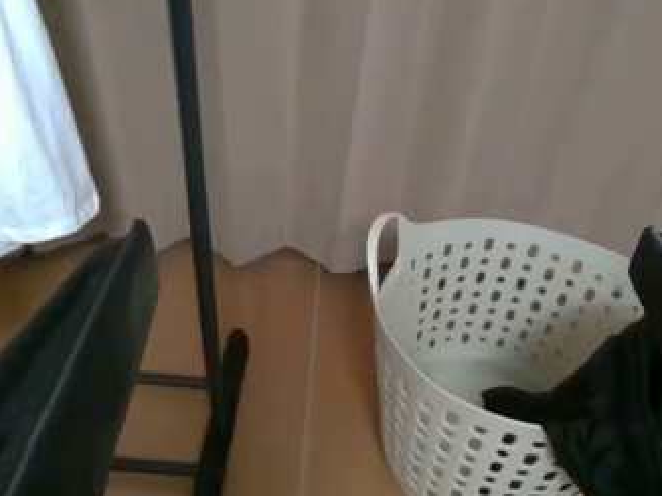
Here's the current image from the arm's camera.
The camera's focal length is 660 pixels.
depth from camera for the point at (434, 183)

47.0 in from the camera.

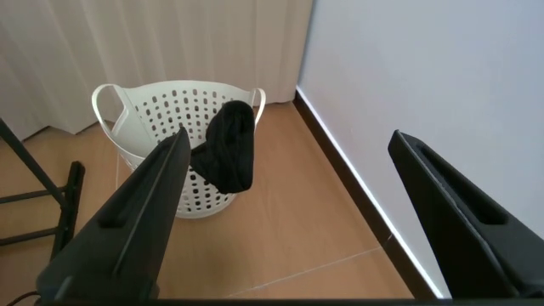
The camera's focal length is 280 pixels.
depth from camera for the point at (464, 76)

22.6 in from the camera.

